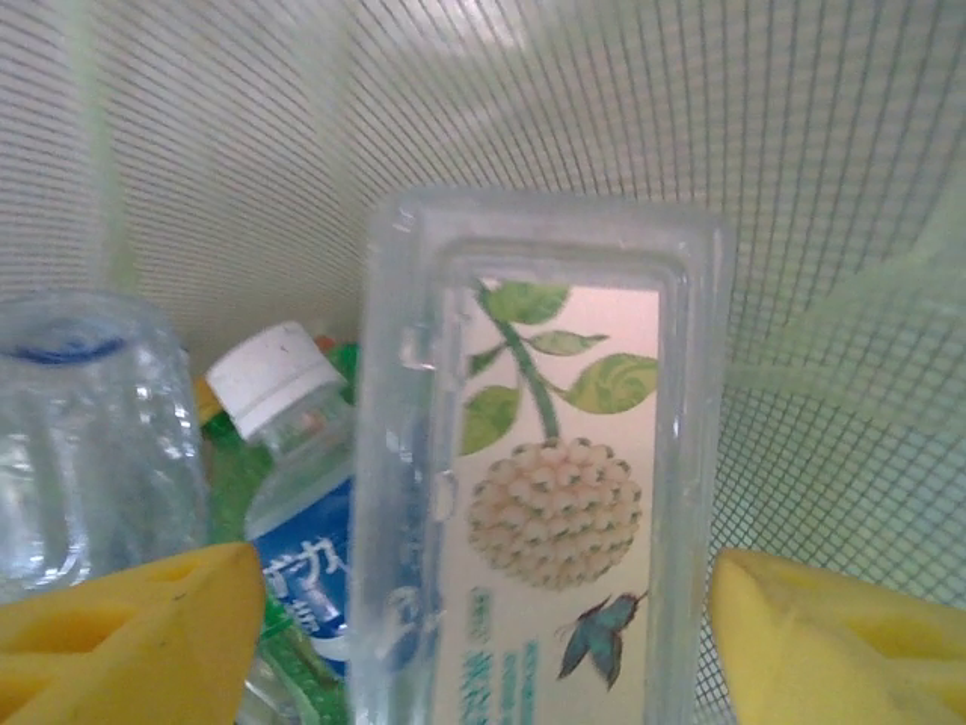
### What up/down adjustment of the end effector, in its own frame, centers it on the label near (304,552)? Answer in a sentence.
It's 31 mm down.

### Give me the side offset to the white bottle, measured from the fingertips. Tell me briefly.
Close to 55 mm left.

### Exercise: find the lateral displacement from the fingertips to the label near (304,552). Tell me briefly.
Probably 44 mm left.

